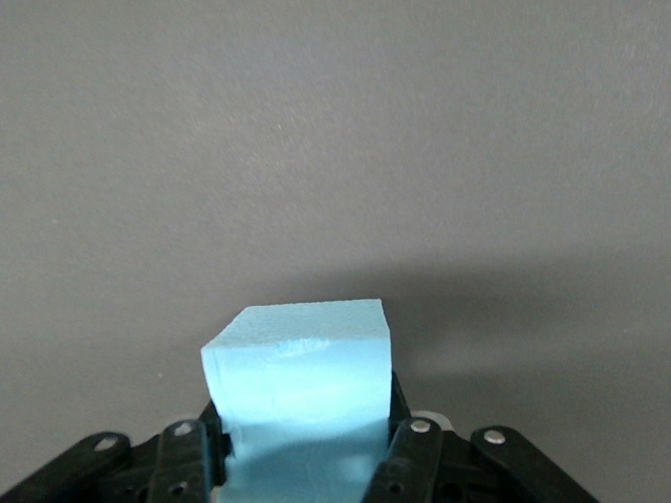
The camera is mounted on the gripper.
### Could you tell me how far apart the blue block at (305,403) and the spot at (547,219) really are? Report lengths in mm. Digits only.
128

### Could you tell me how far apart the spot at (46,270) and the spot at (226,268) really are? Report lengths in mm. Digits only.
83

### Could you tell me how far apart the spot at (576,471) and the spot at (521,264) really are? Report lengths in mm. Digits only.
97

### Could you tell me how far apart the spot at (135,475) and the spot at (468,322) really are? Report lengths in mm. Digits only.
135

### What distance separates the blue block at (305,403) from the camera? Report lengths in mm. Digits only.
122

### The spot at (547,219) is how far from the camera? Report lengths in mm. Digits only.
174

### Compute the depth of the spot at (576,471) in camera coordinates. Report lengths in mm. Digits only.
181

